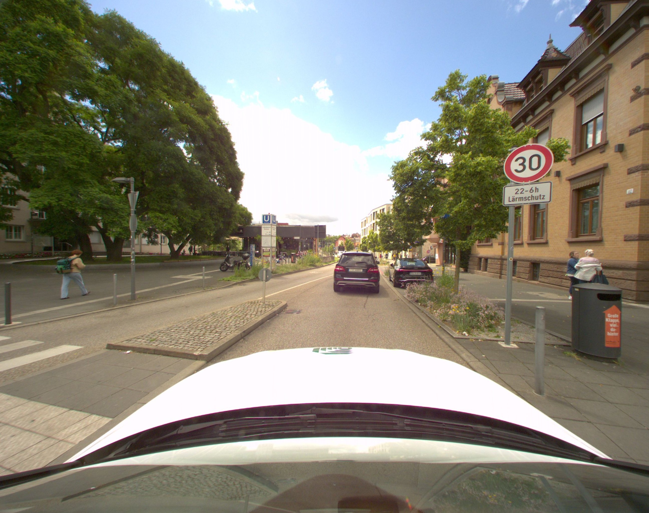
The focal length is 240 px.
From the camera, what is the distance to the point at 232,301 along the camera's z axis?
793 cm

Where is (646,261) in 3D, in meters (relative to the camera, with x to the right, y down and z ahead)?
(9.91, 0.19, 7.59)

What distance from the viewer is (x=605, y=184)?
872 centimetres

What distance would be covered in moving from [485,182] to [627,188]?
702 cm

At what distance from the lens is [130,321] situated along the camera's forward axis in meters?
5.71

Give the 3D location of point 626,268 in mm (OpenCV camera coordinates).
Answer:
(9629, 428, 7852)

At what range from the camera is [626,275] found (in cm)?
785

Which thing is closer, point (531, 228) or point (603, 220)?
point (603, 220)

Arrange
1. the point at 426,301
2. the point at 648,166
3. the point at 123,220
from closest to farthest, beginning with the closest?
the point at 426,301
the point at 648,166
the point at 123,220

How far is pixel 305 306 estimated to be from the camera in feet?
23.9

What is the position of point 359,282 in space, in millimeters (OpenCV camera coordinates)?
(1149, 1029, 9211)

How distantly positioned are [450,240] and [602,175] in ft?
26.8

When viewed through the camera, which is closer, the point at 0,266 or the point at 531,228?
the point at 531,228

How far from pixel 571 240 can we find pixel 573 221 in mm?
800

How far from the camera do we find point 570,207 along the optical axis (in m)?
10.2

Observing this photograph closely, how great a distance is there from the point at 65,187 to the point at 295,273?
515 inches

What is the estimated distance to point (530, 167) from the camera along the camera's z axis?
3.83 meters

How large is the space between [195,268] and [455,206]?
17769mm

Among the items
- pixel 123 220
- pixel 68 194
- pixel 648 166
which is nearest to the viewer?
pixel 648 166

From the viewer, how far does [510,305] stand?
7189mm

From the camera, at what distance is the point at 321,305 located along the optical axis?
290 inches

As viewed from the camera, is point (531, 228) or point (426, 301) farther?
point (531, 228)

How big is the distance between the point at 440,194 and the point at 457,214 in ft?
2.74
